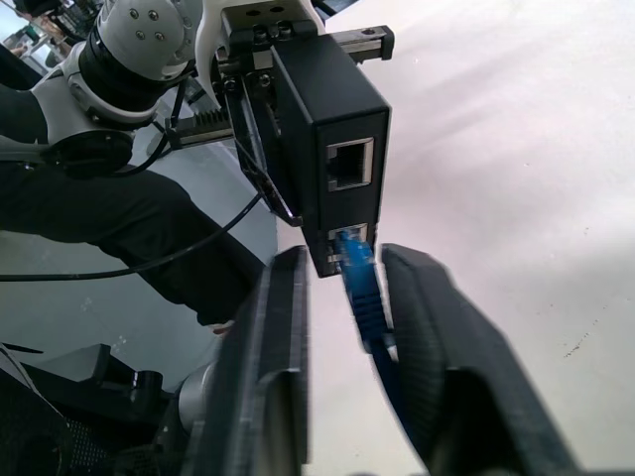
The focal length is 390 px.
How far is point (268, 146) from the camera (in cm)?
11.6
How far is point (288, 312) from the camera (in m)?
0.07
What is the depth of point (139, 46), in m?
0.21
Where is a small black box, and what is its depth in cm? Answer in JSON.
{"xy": [333, 116], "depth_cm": 8.5}
